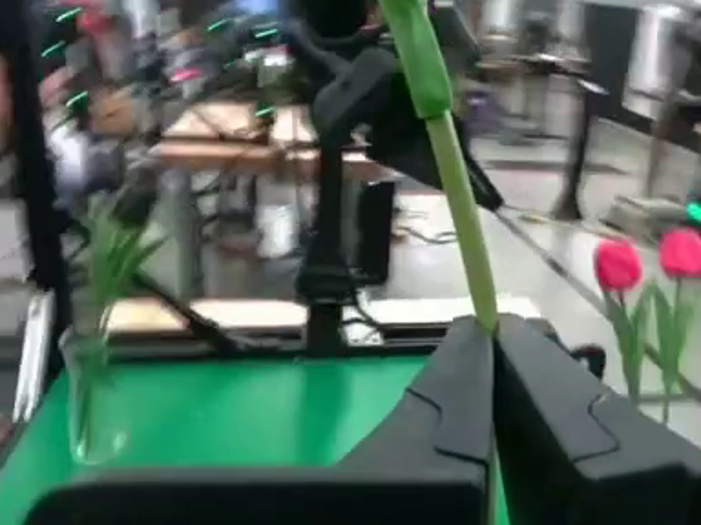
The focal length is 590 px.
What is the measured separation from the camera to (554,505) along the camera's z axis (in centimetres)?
6.5

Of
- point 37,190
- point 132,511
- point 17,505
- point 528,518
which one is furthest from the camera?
point 37,190

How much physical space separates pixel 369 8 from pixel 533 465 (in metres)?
0.40

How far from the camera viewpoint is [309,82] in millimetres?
460

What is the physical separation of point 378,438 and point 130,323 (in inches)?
39.09

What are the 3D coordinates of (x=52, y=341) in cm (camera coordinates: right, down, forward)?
(-39.7, 10.6, 84.6)

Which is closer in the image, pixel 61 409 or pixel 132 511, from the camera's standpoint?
pixel 132 511

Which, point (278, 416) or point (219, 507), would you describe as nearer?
point (219, 507)

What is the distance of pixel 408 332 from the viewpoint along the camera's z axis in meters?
1.02

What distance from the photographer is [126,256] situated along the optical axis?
24.39 inches

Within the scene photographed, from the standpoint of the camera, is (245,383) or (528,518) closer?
(528,518)

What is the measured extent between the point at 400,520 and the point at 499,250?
4.42 metres

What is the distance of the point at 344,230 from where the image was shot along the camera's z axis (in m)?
0.83

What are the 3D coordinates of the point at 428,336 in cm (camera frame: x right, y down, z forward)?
(13.6, 12.7, 101.2)

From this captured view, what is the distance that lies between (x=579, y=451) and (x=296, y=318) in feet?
3.28

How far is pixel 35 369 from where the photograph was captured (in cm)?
82.1

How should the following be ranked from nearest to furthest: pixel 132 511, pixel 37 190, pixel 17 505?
pixel 132 511, pixel 17 505, pixel 37 190

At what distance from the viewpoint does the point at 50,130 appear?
0.76 metres

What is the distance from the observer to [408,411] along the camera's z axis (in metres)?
0.07

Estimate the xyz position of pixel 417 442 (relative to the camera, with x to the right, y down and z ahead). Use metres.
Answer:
(0.007, 0.019, 0.064)

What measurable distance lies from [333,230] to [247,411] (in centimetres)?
27.1

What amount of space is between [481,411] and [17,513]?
2.384 feet

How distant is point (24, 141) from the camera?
75.9cm
